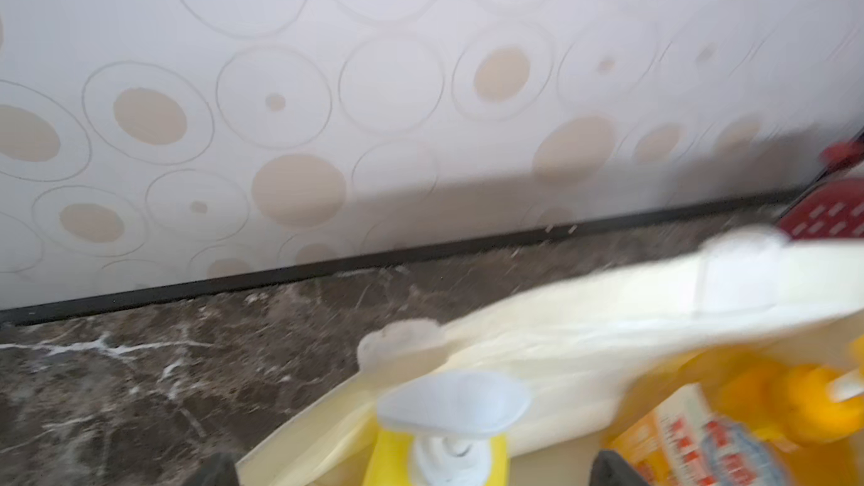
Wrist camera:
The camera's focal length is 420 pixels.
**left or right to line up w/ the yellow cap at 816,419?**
Right, no doubt.

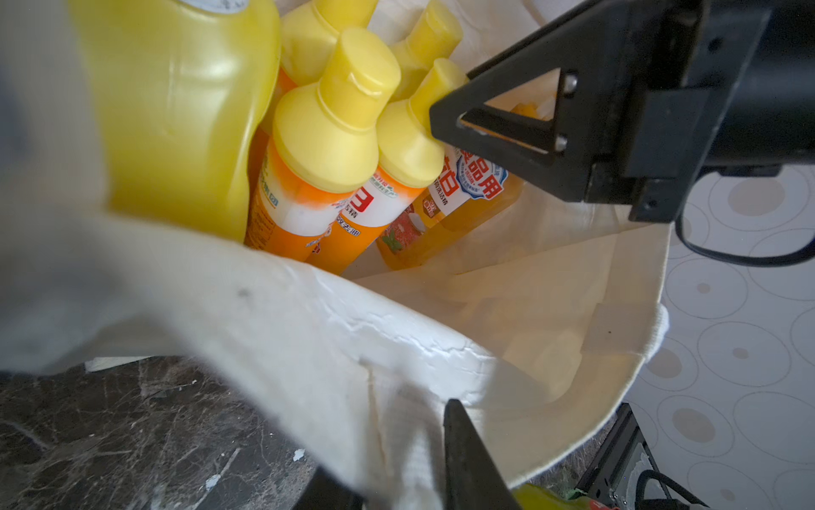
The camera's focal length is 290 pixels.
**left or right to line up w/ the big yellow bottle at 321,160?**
Left, no doubt.

